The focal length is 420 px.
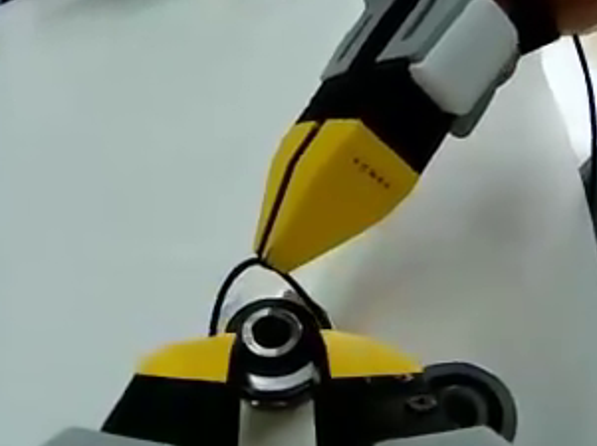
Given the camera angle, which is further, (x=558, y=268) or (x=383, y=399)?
(x=558, y=268)

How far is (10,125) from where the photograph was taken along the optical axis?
286 mm

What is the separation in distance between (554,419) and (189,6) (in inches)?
23.67

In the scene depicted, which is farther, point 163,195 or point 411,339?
point 163,195

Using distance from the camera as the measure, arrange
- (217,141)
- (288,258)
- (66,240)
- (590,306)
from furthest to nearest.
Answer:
(217,141) → (66,240) → (590,306) → (288,258)

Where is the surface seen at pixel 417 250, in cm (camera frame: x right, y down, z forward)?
(5.4, 1.4, 18.6)

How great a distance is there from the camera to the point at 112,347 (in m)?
0.151

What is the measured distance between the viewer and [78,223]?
204 millimetres

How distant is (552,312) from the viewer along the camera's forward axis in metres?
0.154

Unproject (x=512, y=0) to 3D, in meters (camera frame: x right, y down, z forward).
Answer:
(0.071, -0.069, 0.109)

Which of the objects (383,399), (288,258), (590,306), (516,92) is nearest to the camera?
(383,399)

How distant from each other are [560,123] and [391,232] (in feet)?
0.582

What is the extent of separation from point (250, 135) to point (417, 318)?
6.21 inches

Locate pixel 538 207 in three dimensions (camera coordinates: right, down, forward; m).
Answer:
(0.129, -0.004, 0.200)

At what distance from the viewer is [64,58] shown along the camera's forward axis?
0.395 metres

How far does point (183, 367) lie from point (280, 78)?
0.900ft

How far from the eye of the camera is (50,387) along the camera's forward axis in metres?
0.135

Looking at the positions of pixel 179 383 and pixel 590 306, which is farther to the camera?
pixel 590 306

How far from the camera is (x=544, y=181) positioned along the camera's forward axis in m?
0.215

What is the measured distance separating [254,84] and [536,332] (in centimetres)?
26.4

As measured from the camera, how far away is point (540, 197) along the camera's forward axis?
0.675 feet

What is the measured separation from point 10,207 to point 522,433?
0.279 meters

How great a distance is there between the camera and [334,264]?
0.182 m
